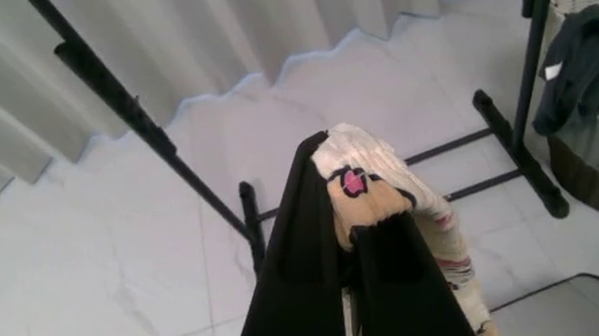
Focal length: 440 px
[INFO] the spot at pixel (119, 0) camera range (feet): 4
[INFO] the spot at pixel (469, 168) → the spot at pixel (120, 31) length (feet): 4
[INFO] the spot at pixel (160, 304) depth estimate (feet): 4
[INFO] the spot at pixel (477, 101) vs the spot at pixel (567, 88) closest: spot at pixel (567, 88)
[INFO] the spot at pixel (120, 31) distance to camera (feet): 4
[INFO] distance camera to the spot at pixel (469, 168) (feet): 4
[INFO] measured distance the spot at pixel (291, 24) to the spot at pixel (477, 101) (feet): 2
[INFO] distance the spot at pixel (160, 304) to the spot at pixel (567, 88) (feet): 3
